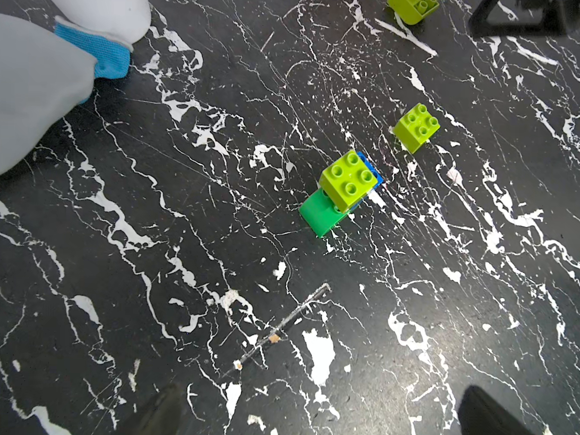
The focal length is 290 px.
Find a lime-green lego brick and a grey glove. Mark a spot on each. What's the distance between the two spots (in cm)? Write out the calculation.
Lime-green lego brick: at (347, 178), depth ~ 21.6 cm
Grey glove: at (20, 76), depth ~ 21.9 cm
Offset in the image plane ~ 25.9 cm
Depth offset = 21.9 - 21.6 = 0.3 cm
Distance = sqrt(offset in the image plane**2 + depth offset**2) = sqrt(25.9**2 + 0.3**2) = 25.9 cm
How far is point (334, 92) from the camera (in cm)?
29.8
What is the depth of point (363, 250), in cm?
26.7
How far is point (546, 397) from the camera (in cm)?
26.8
